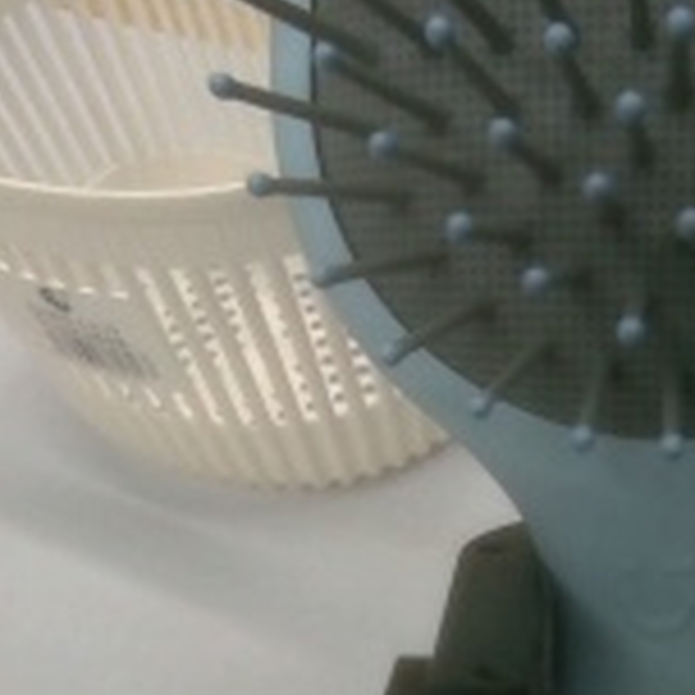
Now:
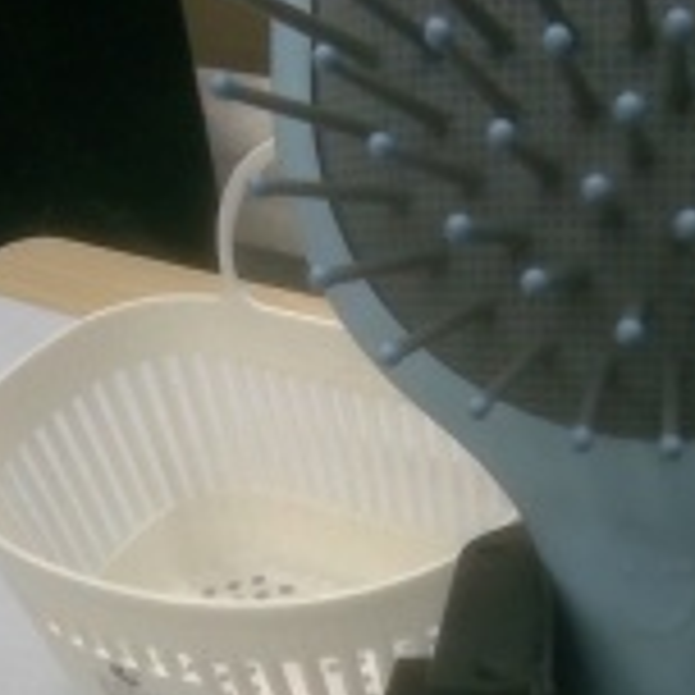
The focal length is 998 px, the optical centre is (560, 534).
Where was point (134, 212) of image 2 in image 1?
out of view
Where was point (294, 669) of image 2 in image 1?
[225, 276]
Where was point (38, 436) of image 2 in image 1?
out of view
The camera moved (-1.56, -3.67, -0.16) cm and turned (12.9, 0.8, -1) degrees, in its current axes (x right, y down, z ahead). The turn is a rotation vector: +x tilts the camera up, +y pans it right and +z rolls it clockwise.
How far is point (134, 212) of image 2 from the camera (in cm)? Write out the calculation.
Match in image 1: out of view, so can't triangulate
Depth by eye ≈ 161.7 cm
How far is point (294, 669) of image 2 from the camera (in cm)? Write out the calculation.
Match in image 1: (225, 276)
Lens distortion: small
Without the rotation = (225, 276) rotated by (-12.9, -0.8, 1) degrees = (223, 500)
Parallax in y = 500 − 669 = -169 px
Pixels from centre = 500 − 534 = -34 px
Depth = (focal length × move down − pixels from centre × move ahead) / parallax = (998 × (-3.67) − (-34) × (-0.16)) / (-169) = (-3662.66 − 5.44) / (-169) = -3668.1 / (-169) = 21.7 cm
